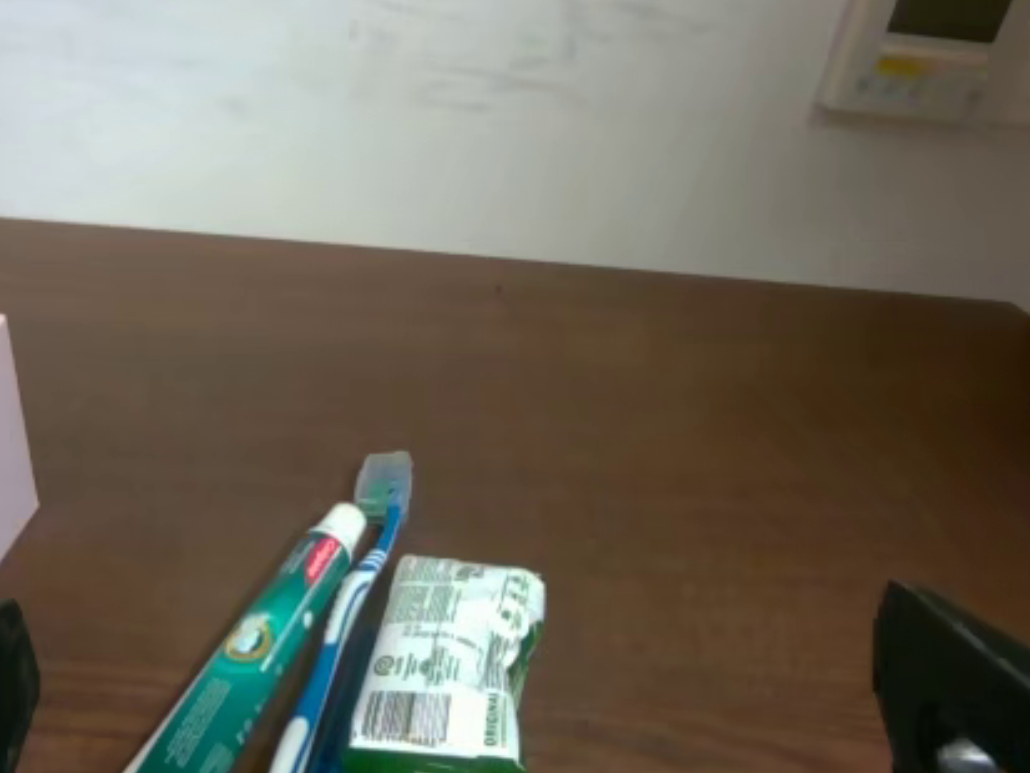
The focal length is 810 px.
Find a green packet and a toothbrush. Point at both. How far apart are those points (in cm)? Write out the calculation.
Green packet: at (432, 746), depth ≈ 23.2 cm
Toothbrush: at (382, 494), depth ≈ 35.5 cm
Offset across the image ≈ 5.4 cm
Depth offset = 35.5 − 23.2 = 12.3 cm
Straight-line distance = √(offset across the image² + depth offset²) = √(5.4² + 12.3²) = 13.4 cm
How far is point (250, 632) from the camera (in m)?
0.28
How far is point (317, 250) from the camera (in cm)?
60.9
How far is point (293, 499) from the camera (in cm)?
36.7
